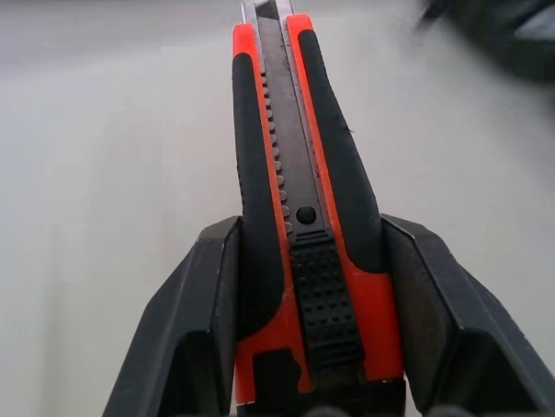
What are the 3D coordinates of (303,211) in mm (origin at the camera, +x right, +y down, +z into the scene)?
(7, 1, 93)

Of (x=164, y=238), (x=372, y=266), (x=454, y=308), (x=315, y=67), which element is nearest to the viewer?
(x=454, y=308)

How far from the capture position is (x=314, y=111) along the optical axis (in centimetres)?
10.8

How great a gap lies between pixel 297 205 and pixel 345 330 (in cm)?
3.3

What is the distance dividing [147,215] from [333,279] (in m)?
0.107

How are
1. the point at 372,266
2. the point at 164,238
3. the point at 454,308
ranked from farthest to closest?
the point at 164,238 → the point at 372,266 → the point at 454,308

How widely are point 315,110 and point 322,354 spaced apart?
68 mm

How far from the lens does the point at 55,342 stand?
126 mm

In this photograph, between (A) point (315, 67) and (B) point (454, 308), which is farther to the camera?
(A) point (315, 67)

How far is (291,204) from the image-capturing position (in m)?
0.095

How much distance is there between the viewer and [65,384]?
118 mm

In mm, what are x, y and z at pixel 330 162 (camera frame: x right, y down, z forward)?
(14, -12, 99)

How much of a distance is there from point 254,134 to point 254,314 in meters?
0.052

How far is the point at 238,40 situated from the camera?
126 mm

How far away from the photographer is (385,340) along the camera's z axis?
77 mm

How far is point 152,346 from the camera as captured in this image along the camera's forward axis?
60 mm

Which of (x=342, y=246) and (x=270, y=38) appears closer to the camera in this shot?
(x=342, y=246)

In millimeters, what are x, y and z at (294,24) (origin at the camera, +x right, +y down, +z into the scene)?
(6, -64, 124)

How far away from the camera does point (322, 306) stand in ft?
0.259

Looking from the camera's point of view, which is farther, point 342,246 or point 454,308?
point 342,246

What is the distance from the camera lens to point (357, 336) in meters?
0.076

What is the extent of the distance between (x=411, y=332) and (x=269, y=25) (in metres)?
0.108
